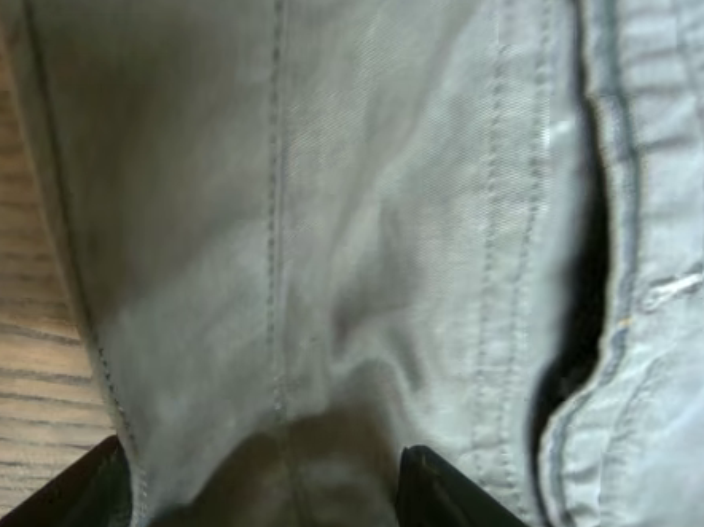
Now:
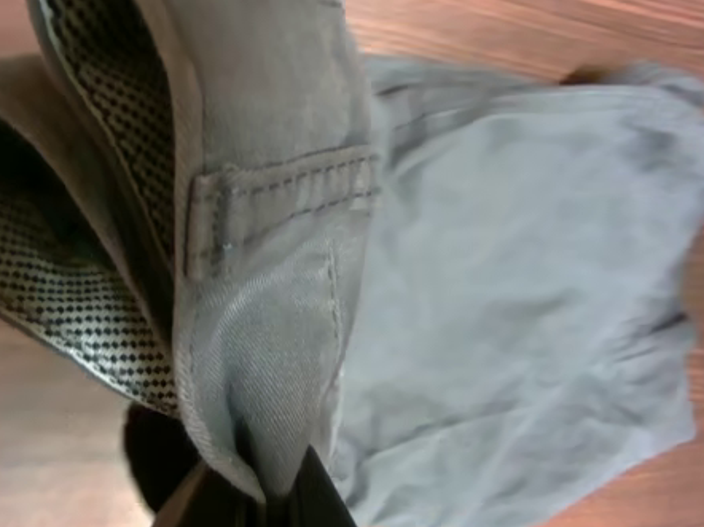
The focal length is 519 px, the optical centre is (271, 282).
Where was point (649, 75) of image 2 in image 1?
out of view
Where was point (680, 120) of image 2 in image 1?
out of view
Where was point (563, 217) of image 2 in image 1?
out of view
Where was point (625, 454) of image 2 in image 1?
out of view
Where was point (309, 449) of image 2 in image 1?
on the gripper
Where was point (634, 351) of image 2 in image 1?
out of view
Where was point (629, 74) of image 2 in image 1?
out of view
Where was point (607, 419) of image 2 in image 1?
out of view
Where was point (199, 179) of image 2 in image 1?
moved
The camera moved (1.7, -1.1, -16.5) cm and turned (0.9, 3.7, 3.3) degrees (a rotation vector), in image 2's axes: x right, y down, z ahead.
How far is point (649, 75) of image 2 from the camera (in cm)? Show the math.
Same point in image 1: out of view, so can't triangulate
Depth: about 32.4 cm
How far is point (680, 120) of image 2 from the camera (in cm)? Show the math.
Same point in image 1: out of view, so can't triangulate
Depth: about 34.0 cm
